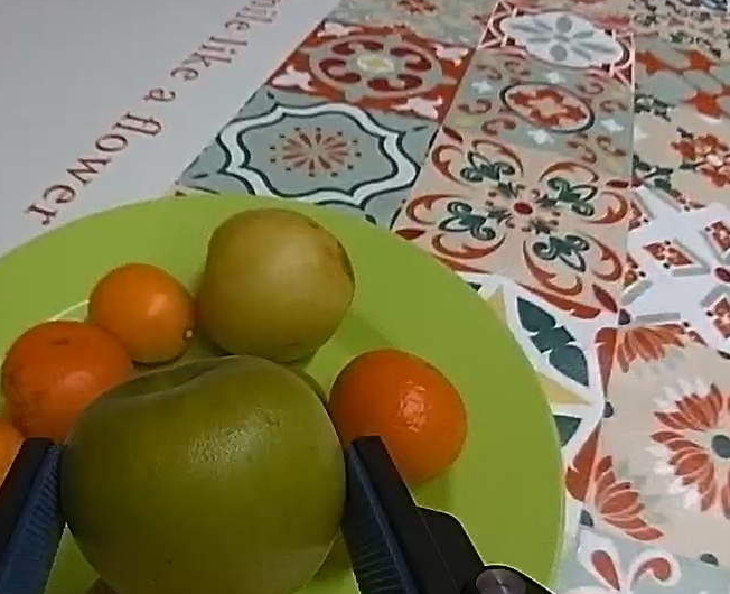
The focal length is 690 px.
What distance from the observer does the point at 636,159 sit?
0.333 m

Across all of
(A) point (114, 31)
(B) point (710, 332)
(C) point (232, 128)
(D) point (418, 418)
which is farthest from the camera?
(A) point (114, 31)

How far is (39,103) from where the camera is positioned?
34.4cm

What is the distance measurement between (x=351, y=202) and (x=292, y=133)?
2.24 inches

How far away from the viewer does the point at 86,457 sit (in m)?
0.104

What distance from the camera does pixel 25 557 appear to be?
85mm

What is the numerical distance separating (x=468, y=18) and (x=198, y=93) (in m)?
0.193

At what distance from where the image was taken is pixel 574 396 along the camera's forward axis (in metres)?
0.236

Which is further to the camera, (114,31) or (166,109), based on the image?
(114,31)

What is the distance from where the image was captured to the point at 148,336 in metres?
0.209

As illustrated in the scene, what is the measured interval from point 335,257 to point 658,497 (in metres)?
0.135

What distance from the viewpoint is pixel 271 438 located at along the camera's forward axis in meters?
0.106

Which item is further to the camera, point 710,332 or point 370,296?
point 710,332

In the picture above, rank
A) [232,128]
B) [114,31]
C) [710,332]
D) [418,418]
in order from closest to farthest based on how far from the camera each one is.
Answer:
[418,418] → [710,332] → [232,128] → [114,31]

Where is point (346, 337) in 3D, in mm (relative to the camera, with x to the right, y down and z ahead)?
(-6, 14, 234)

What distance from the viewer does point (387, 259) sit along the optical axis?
0.811 ft

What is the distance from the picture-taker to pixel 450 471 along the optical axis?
199 millimetres

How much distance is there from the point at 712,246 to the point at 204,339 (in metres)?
0.231

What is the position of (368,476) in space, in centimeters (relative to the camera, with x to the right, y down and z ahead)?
(0.1, 2.9, 11.0)

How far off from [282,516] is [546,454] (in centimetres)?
11.4

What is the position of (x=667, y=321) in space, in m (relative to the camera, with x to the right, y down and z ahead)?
(0.124, 0.011, 0.262)

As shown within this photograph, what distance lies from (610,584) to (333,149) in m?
0.224

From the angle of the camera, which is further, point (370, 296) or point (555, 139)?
point (555, 139)
